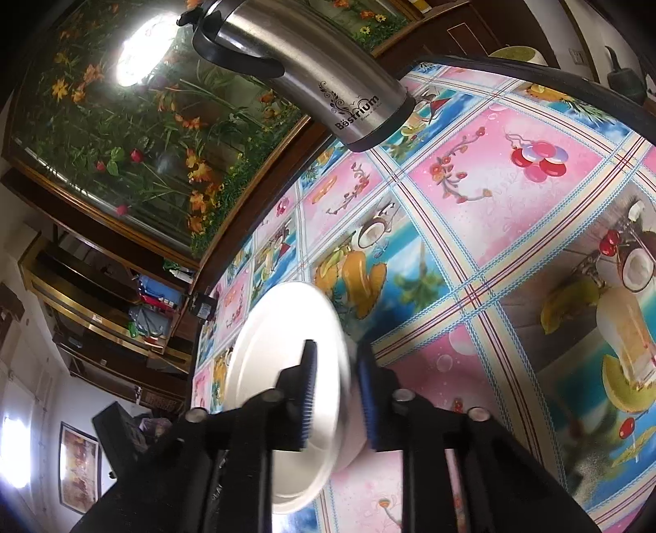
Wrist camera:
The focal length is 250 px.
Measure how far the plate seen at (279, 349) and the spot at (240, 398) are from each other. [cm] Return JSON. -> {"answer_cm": 5.8}
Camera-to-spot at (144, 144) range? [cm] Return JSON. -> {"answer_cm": 84.6}
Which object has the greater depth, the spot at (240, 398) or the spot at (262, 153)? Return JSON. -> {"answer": "spot at (262, 153)"}
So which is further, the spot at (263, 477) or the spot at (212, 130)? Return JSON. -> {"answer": "spot at (212, 130)"}
